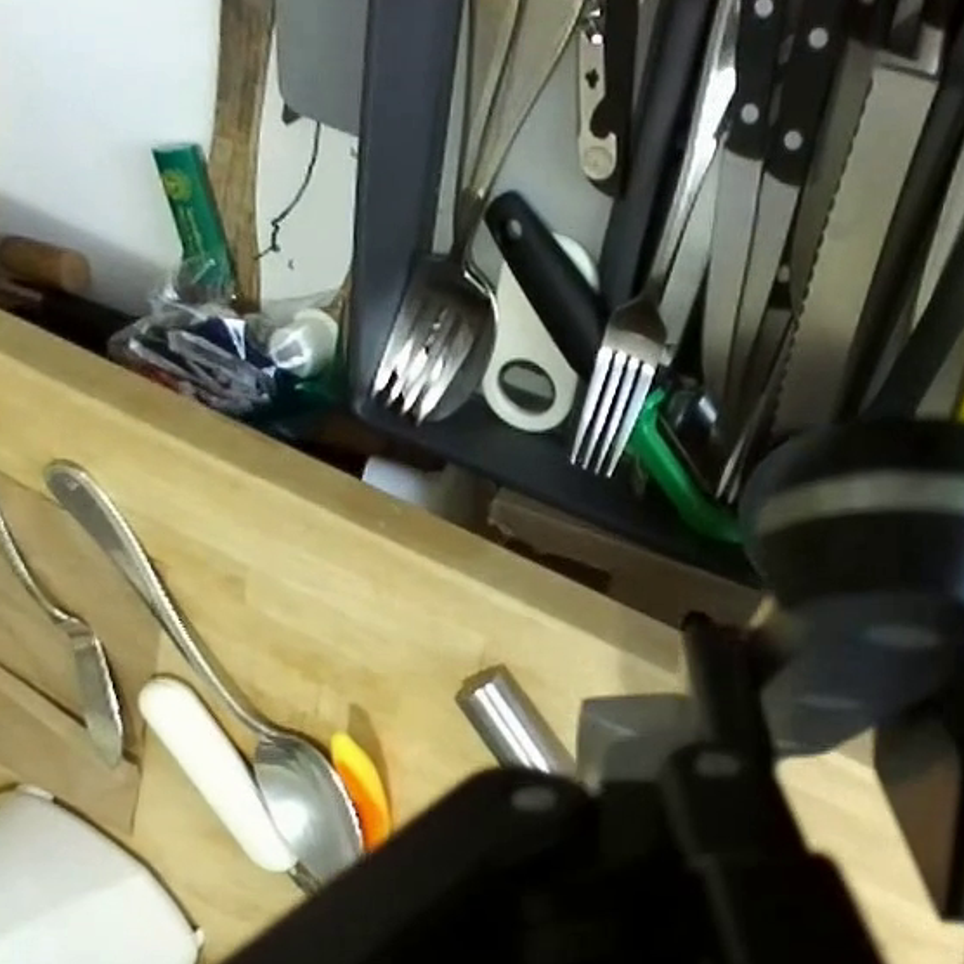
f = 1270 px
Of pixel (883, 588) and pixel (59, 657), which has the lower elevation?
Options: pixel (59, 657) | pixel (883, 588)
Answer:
pixel (59, 657)
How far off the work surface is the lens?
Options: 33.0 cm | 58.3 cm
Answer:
33.0 cm
